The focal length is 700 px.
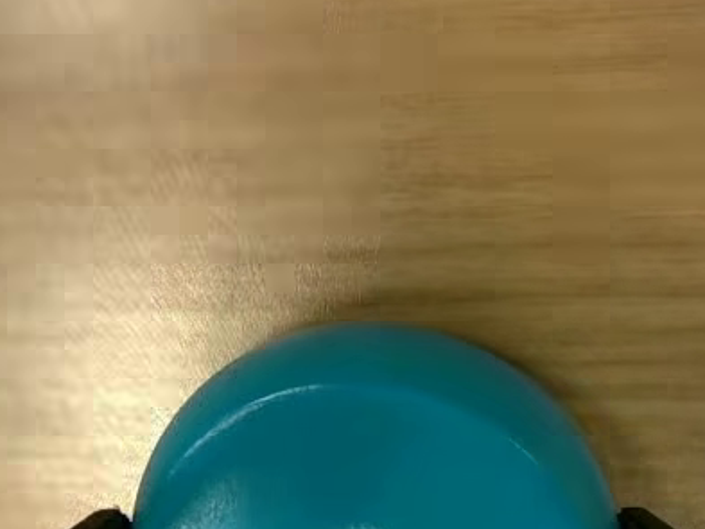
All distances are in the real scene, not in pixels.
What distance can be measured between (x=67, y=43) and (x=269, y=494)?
0.069 m

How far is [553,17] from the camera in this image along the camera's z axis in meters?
0.089

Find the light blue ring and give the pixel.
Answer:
[381, 481]

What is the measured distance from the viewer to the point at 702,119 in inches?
3.46

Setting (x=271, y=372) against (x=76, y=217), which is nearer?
(x=271, y=372)

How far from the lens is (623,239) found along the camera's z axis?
9.2cm

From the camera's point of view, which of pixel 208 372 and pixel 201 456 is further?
pixel 208 372

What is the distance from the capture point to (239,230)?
0.330 ft

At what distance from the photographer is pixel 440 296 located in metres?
0.097

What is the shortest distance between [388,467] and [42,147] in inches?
2.71

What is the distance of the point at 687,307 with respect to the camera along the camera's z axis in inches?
3.59

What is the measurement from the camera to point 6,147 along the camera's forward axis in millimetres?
105

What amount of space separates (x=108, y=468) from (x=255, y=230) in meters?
0.046

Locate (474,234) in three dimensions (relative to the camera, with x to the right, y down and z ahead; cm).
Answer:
(1.7, -0.4, 9.5)

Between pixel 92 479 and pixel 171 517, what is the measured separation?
35 mm

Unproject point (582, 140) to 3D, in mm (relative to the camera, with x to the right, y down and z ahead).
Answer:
(30, -16, 91)

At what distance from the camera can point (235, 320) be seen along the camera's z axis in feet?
0.336

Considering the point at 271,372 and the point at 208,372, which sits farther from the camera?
the point at 208,372
